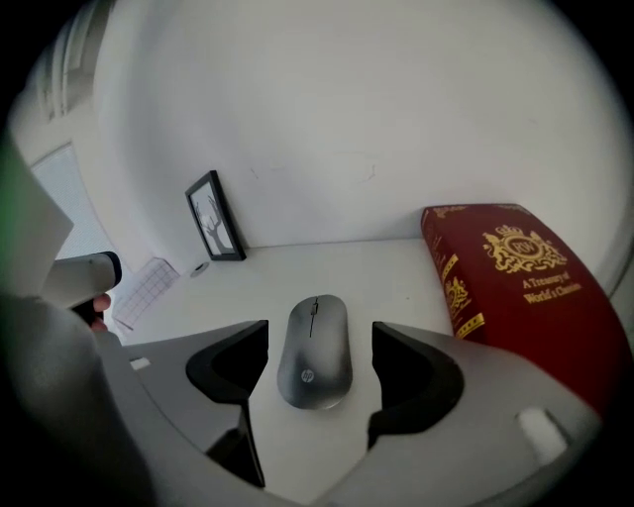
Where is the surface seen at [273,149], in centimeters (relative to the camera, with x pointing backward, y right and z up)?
(-21.0, -7.3, 16.6)

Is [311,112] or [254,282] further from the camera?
[254,282]

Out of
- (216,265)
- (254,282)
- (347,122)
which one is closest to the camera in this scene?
(347,122)

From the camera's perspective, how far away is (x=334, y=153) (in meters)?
0.194

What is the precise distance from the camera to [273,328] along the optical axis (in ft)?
0.594

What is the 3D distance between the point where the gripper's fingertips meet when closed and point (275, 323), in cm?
10.5

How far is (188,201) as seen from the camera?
1.076 ft

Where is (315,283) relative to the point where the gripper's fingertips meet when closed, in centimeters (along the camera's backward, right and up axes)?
(-11.8, 0.2, 0.4)

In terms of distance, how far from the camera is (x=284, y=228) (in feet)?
1.011

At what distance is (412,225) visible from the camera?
0.736 ft

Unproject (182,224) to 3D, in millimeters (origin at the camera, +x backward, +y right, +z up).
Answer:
(-443, -511, 102)

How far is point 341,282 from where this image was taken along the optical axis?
211mm

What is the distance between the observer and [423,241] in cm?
22.5

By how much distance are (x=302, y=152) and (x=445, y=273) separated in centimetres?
24.8

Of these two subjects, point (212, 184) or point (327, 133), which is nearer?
point (327, 133)

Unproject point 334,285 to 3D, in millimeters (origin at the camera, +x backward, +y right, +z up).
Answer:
(-211, 22, -49)

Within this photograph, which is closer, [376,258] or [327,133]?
[327,133]

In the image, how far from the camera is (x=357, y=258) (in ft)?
0.785

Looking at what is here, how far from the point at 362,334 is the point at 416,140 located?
24.8 centimetres

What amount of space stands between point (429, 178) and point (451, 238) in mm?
95

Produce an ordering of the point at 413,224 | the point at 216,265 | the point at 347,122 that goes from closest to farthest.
the point at 347,122, the point at 413,224, the point at 216,265

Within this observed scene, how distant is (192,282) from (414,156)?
0.553 m

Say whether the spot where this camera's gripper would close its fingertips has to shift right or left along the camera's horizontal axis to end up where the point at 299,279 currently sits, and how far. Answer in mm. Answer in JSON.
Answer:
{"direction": "left", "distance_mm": 25}

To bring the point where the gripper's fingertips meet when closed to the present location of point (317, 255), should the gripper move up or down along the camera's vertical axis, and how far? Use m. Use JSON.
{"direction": "up", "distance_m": 0.044}

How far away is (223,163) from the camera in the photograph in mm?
248

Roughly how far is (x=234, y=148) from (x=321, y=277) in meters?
0.282

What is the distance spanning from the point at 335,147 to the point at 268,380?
0.304 metres
